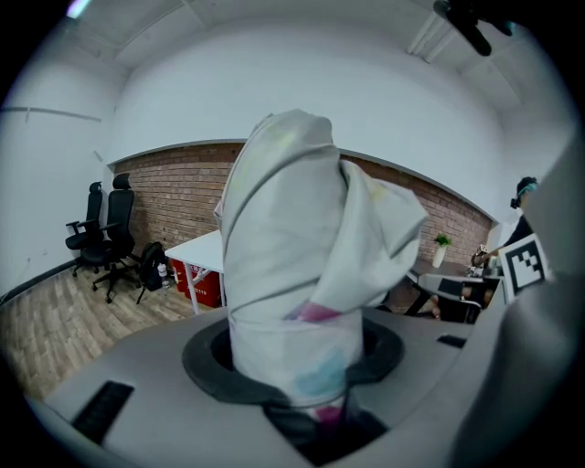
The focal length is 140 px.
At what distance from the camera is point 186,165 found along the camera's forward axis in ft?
3.37

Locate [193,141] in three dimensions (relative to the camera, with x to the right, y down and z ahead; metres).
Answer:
(-0.787, -0.748, 0.840)

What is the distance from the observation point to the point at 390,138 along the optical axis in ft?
2.40

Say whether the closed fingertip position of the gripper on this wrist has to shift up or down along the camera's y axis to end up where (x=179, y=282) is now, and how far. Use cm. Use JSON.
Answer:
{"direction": "down", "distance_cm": 45.3}

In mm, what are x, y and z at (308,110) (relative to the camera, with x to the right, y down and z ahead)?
(112, -837, 739)

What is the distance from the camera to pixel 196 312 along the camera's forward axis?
29.65 inches

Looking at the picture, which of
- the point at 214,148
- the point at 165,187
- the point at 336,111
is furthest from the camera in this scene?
the point at 165,187

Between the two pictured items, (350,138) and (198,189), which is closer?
(350,138)

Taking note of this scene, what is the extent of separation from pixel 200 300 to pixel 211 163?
127.4 cm

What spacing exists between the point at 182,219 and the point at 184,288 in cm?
71.1

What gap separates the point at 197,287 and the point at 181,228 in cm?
60.7

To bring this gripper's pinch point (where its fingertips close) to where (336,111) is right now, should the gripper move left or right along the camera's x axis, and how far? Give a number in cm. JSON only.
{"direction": "right", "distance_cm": 29.5}

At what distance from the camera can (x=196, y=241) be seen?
744mm

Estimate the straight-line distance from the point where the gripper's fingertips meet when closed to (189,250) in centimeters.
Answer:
73.5

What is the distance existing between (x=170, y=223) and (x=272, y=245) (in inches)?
66.98

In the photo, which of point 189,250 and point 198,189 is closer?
point 189,250

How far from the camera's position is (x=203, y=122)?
0.80m

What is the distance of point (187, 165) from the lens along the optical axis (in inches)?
40.36

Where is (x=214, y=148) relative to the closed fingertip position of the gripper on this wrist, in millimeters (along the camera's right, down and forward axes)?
(-665, -786, 862)

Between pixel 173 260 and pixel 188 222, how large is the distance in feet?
1.38

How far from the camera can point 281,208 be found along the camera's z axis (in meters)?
0.06

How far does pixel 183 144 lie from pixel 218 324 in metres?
1.46

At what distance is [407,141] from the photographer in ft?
2.36

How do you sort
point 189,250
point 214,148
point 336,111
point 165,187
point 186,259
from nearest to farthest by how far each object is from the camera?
point 186,259, point 189,250, point 336,111, point 214,148, point 165,187

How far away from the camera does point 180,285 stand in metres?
1.18

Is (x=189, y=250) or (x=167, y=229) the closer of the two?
(x=189, y=250)

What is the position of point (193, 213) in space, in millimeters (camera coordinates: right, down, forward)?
(-922, -199, 1128)
